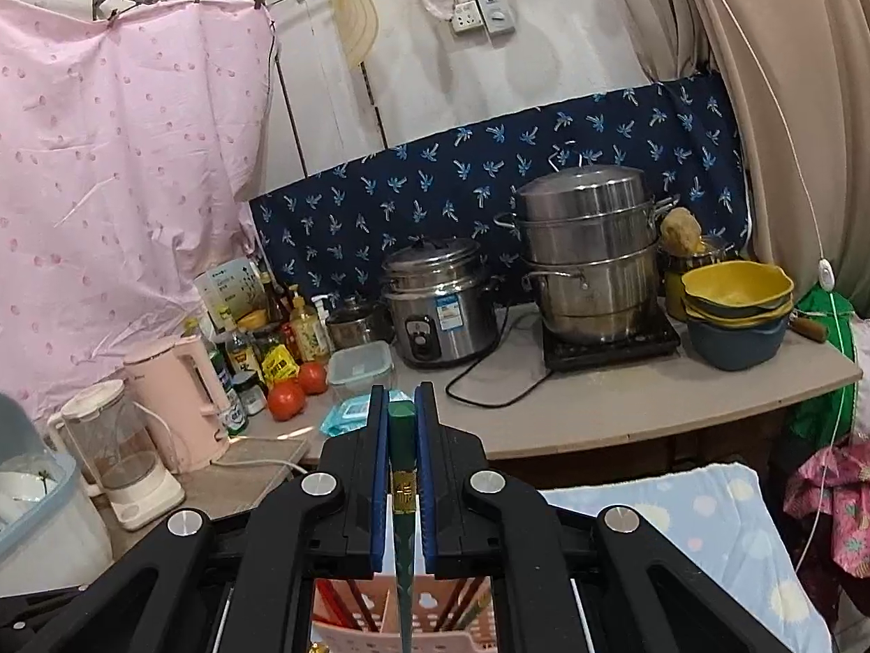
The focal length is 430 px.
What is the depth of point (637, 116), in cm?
92.9
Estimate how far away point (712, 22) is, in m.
0.685
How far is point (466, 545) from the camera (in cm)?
6.5
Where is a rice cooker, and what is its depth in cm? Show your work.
Position in the image: (436, 284)
Edge pixels: (392, 316), (487, 287)
Apparent size = sqrt((487 - 392)^2 + (316 - 287)^2) = 99 px
True size ≈ 22.2 cm
Depth = focal length * true size / apparent size = 430 * 22.2 / 99 = 96.4 cm
